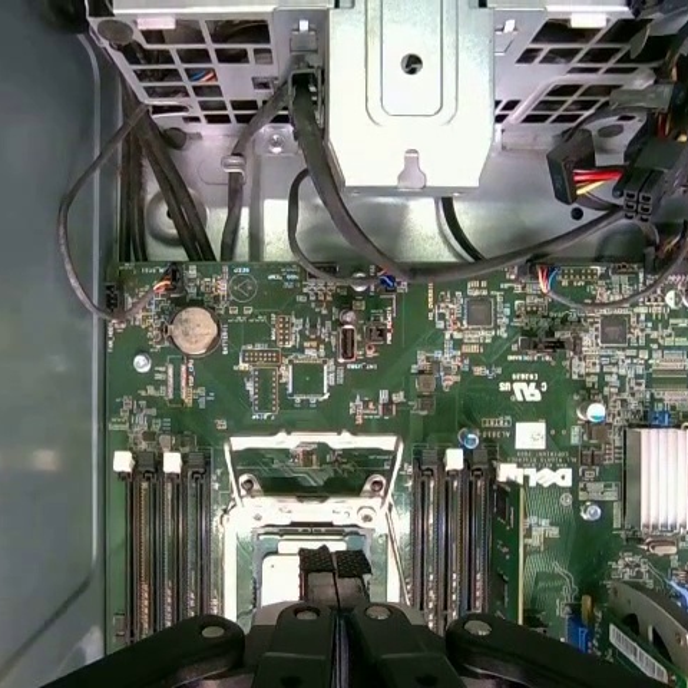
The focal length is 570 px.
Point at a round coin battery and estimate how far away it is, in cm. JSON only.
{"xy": [195, 330], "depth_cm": 24.2}
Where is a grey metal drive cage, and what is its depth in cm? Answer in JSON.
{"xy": [413, 86], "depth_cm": 16.4}
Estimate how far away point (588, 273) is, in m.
0.244
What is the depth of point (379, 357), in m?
0.246
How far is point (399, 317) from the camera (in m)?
0.246
